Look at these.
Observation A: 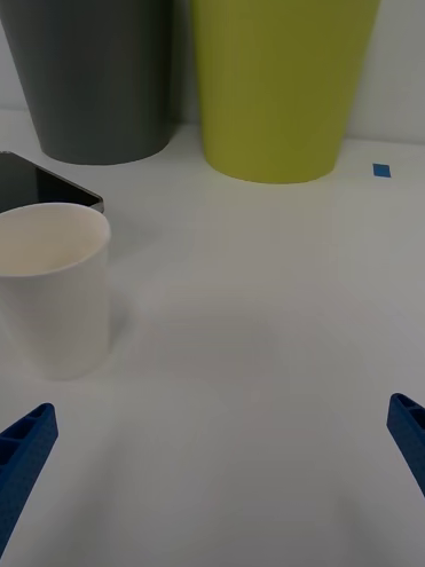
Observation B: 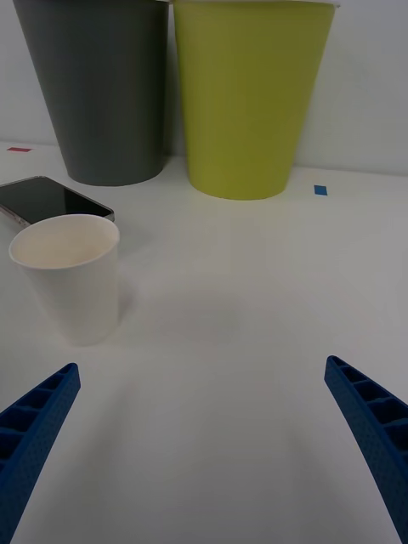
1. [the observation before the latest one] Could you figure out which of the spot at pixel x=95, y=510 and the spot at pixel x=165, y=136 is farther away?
The spot at pixel x=165, y=136.
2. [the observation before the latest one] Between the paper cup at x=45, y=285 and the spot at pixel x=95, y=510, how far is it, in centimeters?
10.5 centimetres.
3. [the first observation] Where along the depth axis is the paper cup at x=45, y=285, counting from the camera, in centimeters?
21.0 centimetres.
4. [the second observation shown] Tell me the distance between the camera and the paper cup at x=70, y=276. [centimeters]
20.9 centimetres.
